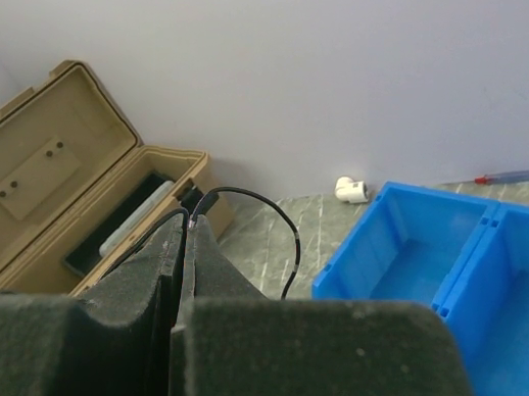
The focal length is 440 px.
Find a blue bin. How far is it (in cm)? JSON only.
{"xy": [404, 251], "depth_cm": 67.7}
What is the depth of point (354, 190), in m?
0.792
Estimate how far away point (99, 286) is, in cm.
8.7
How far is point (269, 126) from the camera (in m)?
0.828
